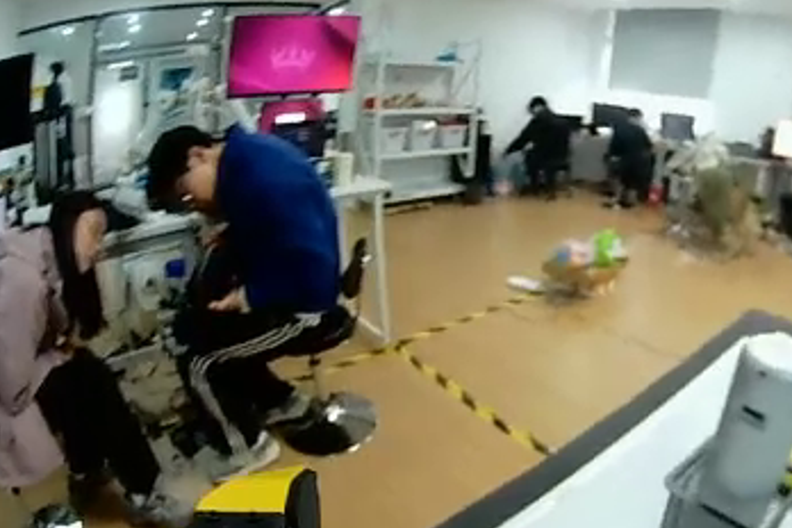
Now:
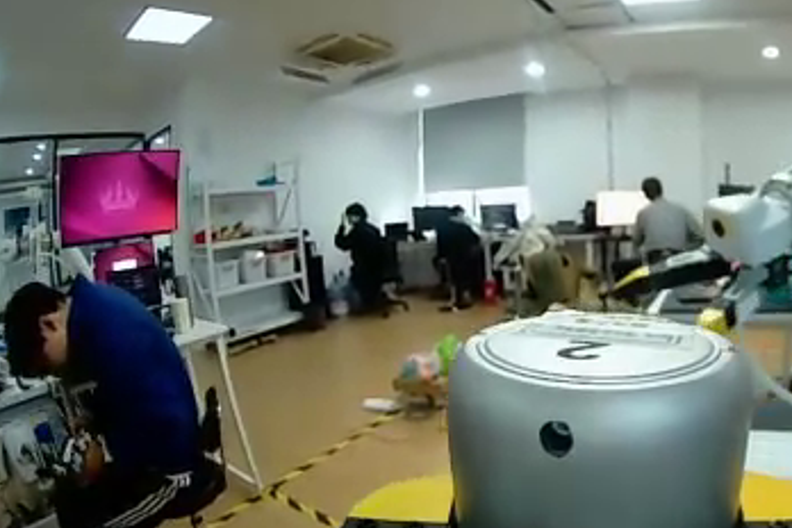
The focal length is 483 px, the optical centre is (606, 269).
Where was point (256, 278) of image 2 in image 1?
[421, 147]
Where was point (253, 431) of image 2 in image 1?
[392, 288]
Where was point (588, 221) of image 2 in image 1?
[765, 148]
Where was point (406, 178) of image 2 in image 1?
[588, 74]
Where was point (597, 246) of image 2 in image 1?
[769, 174]
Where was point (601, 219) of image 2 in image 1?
[778, 148]
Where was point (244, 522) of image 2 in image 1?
[362, 371]
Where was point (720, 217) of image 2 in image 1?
out of view
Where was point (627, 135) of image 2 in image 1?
out of view
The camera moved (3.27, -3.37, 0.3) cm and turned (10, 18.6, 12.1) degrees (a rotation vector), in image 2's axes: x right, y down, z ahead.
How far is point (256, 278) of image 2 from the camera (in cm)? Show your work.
Same point in image 1: (421, 147)
Lens distortion: too large to triangulate
Depth by eye ≈ 368.7 cm
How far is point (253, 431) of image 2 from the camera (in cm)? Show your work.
Same point in image 1: (392, 288)
Lens distortion: too large to triangulate
Depth by eye ≈ 202.8 cm
